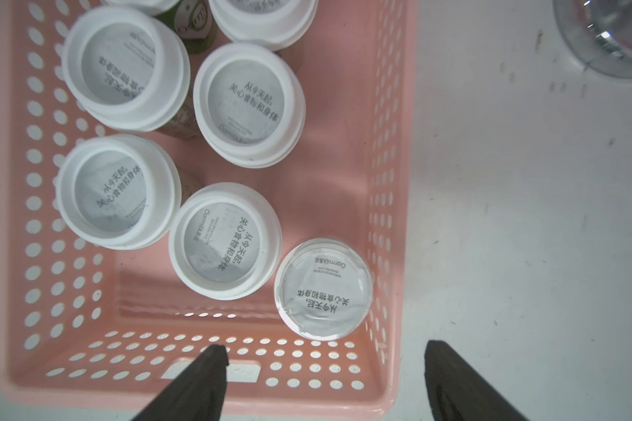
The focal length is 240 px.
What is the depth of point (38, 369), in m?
0.169
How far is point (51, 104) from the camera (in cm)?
18.2
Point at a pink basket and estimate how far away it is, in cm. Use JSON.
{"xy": [103, 322], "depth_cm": 22.3}
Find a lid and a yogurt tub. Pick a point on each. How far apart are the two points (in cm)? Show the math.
Lid: pixel (322, 278), depth: about 17.2 cm
Yogurt tub: pixel (225, 244), depth: about 16.1 cm
Gap in the image plane: about 6.9 cm
Depth gap = 17.2 - 16.1 = 1.1 cm
Total distance = sqrt(gap in the image plane^2 + depth gap^2) = sqrt(6.9^2 + 1.1^2) = 7.0 cm
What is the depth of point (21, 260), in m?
0.173
